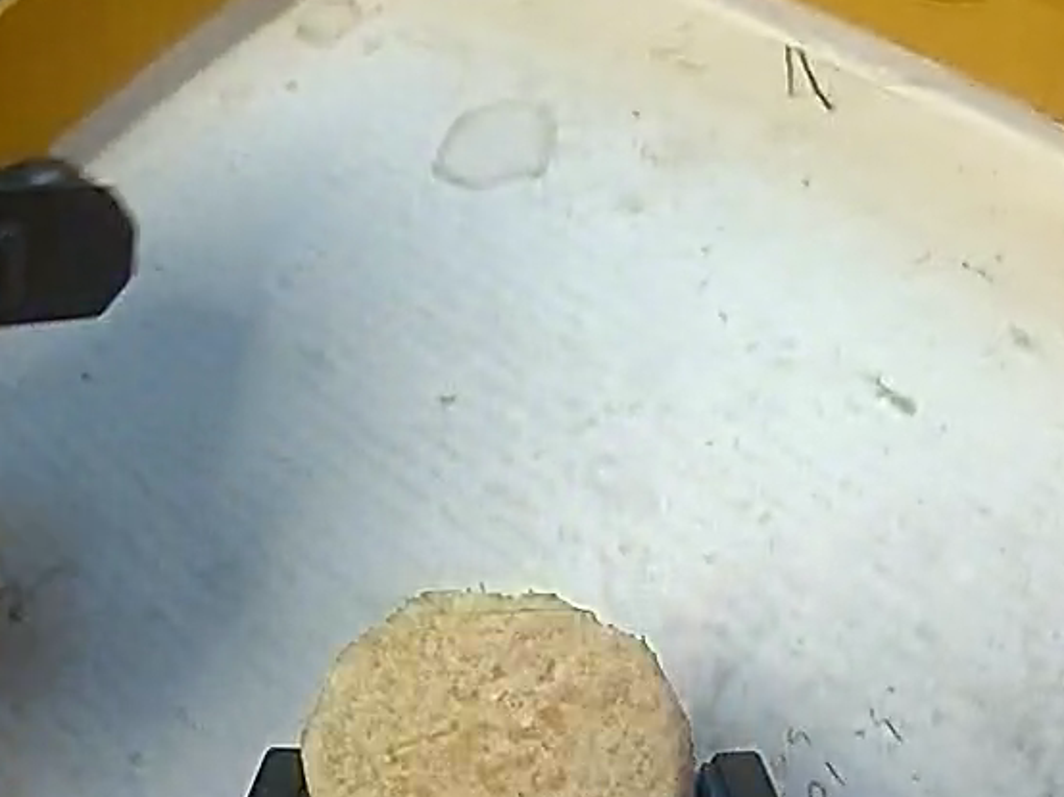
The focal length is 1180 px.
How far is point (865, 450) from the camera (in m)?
0.164
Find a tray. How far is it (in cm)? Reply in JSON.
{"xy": [717, 231], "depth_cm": 18.9}
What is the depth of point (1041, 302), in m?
0.173
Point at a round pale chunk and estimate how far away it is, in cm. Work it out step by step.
Pixel: (492, 742)
Edge pixels: (308, 784), (692, 784)
Size in pixels = 692 - 308 = 384 px
Actual size ≈ 3.5 cm
Distance = focal length · actual size / size in pixels = 1180 · 3.5 / 384 = 10.8 cm
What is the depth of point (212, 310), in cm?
19.7
